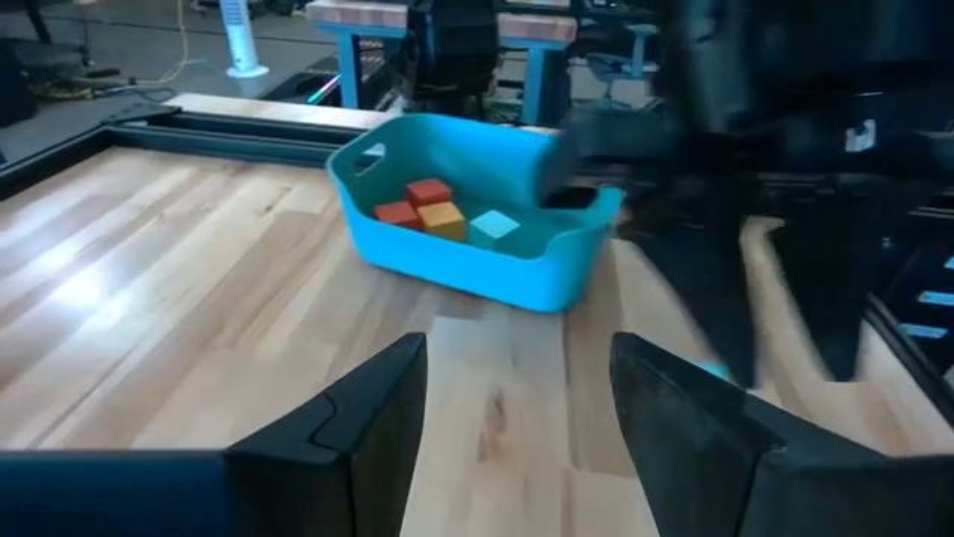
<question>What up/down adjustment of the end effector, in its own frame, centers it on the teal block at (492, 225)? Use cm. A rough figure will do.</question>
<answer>4 centimeters down.</answer>
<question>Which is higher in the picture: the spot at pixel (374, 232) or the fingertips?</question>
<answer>The spot at pixel (374, 232).</answer>
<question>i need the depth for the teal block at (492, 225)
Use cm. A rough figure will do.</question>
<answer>37 centimeters.</answer>
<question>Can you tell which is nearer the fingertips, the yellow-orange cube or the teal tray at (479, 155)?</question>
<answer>The yellow-orange cube.</answer>
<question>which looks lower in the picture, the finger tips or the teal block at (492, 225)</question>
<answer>The finger tips.</answer>
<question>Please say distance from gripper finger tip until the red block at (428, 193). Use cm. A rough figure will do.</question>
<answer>32 centimeters.</answer>
